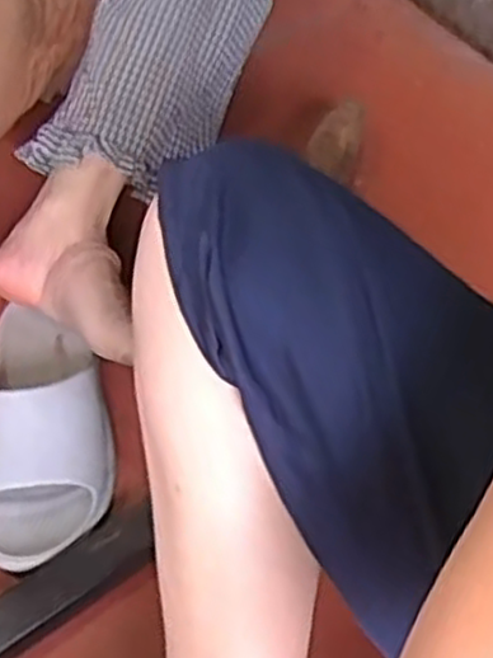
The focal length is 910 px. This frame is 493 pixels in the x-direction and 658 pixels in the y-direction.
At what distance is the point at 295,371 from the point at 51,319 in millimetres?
364

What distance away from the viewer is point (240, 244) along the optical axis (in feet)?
1.565

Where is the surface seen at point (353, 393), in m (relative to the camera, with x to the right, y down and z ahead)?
(0.053, 0.032, 0.464)

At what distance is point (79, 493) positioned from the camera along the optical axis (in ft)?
2.239

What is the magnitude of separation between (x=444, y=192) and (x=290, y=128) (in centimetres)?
17.5

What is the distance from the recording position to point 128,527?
674 millimetres

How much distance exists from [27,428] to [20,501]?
0.178 ft

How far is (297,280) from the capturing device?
473 mm

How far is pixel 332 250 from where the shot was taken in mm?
478

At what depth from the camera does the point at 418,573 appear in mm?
449

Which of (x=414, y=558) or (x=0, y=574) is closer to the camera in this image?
(x=414, y=558)

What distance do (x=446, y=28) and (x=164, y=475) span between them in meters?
0.746

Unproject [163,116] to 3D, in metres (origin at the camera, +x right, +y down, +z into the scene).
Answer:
(-0.077, -0.196, 0.826)

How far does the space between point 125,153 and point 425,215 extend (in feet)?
0.994

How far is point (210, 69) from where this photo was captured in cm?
85.7

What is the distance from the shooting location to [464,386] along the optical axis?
46.0cm

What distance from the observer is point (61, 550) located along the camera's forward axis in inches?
26.34

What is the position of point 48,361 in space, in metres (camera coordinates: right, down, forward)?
(-0.167, 0.027, 0.758)

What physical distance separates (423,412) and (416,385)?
0.044ft

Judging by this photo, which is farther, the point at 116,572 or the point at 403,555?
the point at 116,572

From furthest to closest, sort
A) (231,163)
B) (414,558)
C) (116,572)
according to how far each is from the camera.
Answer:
1. (116,572)
2. (231,163)
3. (414,558)

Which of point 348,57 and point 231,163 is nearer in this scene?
point 231,163

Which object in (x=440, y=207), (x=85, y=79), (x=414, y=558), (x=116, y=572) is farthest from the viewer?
(x=440, y=207)
